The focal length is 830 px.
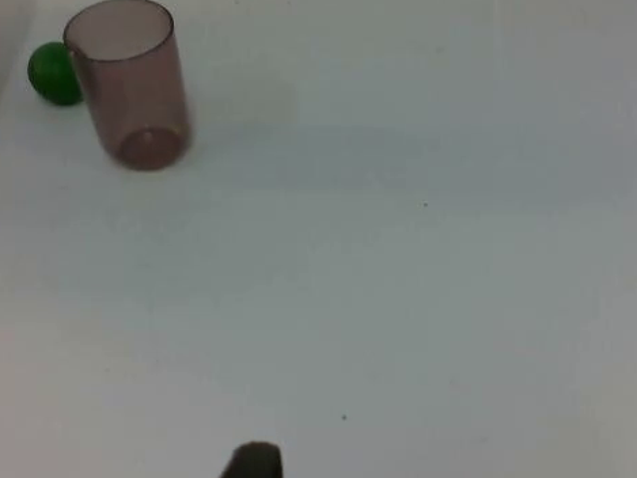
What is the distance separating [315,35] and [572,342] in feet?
1.137

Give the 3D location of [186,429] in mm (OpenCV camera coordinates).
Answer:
(-71, 103, 443)

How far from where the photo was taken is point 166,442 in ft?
1.437

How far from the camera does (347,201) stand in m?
0.558

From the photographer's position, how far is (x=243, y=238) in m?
0.538

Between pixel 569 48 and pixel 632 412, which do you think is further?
pixel 569 48

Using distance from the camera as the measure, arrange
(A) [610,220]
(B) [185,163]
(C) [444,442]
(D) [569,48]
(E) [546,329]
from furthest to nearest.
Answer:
(D) [569,48]
(B) [185,163]
(A) [610,220]
(E) [546,329]
(C) [444,442]

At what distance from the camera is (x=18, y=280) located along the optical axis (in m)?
0.520

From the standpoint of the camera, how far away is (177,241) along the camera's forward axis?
53.8cm

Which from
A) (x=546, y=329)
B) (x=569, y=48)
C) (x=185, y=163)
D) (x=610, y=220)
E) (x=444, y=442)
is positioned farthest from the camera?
(x=569, y=48)

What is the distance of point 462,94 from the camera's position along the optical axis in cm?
63.1

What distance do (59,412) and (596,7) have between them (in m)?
0.533

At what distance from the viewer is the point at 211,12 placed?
71.9 cm

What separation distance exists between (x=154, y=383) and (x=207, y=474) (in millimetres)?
67

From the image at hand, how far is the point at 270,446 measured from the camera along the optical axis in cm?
43.3

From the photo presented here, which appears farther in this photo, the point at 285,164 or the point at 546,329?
the point at 285,164

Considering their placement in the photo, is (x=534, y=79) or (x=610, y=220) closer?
(x=610, y=220)

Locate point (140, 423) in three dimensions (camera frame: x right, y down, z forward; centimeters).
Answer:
(-9.7, 10.0, 44.6)

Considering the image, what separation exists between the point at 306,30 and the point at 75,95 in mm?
196

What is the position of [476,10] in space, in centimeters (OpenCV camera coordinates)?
(13.2, -19.1, 70.7)

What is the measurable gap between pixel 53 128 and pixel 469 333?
1.131 feet

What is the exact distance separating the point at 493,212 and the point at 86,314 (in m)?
0.267

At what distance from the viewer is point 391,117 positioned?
0.616 meters
